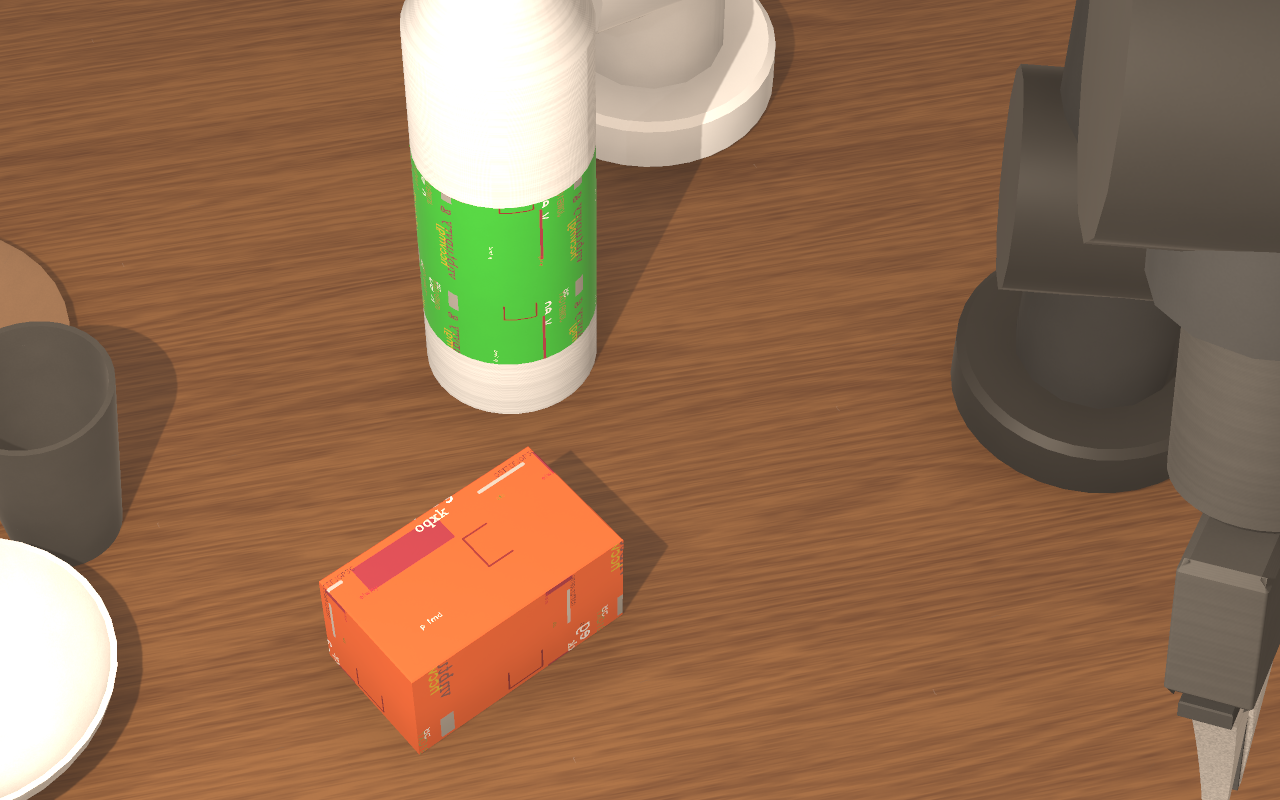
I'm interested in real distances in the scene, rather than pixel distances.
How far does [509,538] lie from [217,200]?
12.67 inches

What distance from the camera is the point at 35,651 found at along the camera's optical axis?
1237 millimetres

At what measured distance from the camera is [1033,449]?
1293mm

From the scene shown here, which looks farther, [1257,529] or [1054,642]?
[1054,642]

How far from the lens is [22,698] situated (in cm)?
122.5

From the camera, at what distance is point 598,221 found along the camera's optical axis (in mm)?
1418

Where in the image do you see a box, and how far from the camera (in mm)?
[473, 598], 1191 mm

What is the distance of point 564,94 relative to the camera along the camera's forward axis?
117.3 cm

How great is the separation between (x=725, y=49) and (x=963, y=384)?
25.6 centimetres

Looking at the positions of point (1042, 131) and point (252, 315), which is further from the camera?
point (252, 315)

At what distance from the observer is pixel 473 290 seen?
1265mm

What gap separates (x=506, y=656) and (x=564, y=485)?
0.085 metres

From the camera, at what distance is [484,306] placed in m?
1.272

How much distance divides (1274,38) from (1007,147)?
604mm

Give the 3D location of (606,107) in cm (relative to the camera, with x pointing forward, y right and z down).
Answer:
(142.3, -1.8, -15.8)

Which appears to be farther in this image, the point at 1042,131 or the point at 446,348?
the point at 446,348

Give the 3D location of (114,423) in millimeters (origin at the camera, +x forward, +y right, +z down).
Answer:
(1223, -244, 11)

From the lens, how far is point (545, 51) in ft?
3.784
